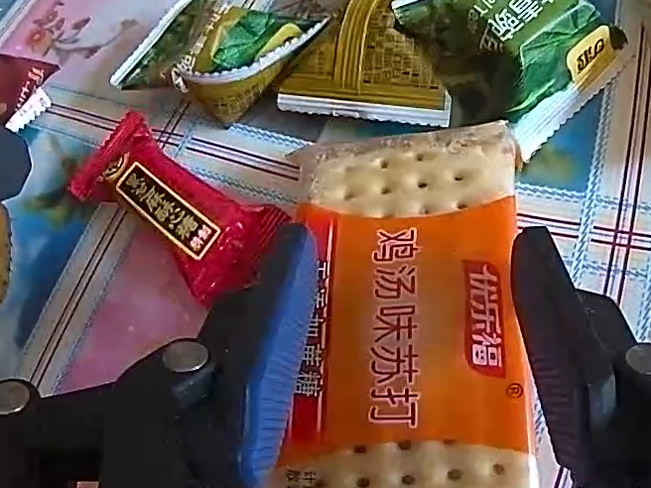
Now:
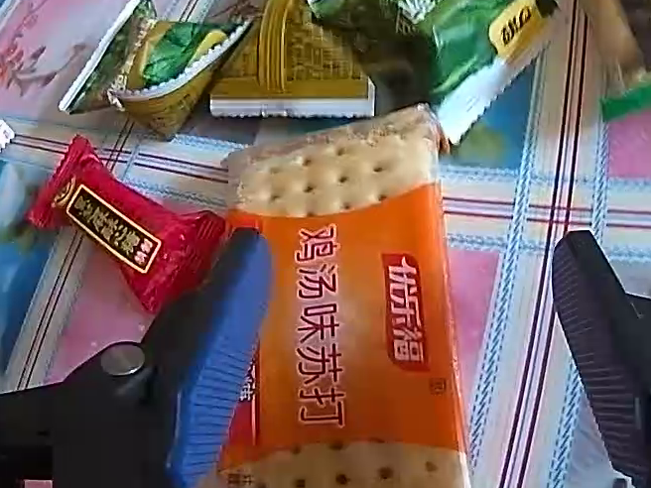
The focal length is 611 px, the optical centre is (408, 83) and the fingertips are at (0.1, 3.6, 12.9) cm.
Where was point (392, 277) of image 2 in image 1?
[472, 283]
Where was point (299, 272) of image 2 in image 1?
[375, 271]
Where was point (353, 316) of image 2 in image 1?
[430, 319]
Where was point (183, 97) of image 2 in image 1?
[251, 86]
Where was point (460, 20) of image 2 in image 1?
[544, 43]
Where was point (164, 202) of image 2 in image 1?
[223, 190]
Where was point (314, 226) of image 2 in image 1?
[392, 228]
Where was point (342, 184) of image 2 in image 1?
[422, 190]
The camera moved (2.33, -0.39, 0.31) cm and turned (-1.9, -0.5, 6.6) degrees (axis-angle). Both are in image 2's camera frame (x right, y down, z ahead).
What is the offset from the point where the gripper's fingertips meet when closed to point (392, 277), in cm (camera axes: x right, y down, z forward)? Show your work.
Same point in image 1: (472, 283)
Lens distortion: small
With the camera's turn undone = (472, 283) rotated by (1.9, 0.5, -6.6) degrees = (498, 252)
Disparity in x = 498 - 392 = 106 px
Pixels from centre = 498 - 408 = 90 px
Depth = (focal length × move right - pixels from centre × move ahead) / disparity = (611 × 2.33 - 90 × 0.31) / 106 = (1423.63 - 27.9) / 106 = 1395.73 / 106 = 13.2 cm
Right of the camera ≈ -0.4 cm
Down from the camera ≈ 4.3 cm
From the fingertips = (right, down, depth) - fingertips = (-0.4, 4.3, 13.2) - (0.1, 3.6, 12.9) = (-0.5, 0.7, 0.3) cm
If I closed now, would that point be between the fingertips? yes
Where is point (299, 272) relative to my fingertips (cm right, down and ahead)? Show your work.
Same point in image 1: (375, 271)
Lens distortion: small
With the camera's turn undone = (375, 271) rotated by (1.9, 0.5, -6.6) degrees = (401, 251)
Disparity in x = 401 - 299 = 102 px
Pixels from centre = 401 - 408 = -7 px
Depth = (focal length × move right - pixels from centre × move ahead) / disparity = (611 × 2.33 - (-7) × 0.31) / 102 = (1423.63 - (-2.17)) / 102 = 1425.8 / 102 = 14.0 cm
Right of the camera ≈ -2.6 cm
Down from the camera ≈ 4.5 cm
From the fingertips = (right, down, depth) - fingertips = (-2.6, 4.5, 14.0) - (0.1, 3.6, 12.9) = (-2.7, 0.9, 1.1) cm
If I closed now, would that point be between the fingertips? maybe
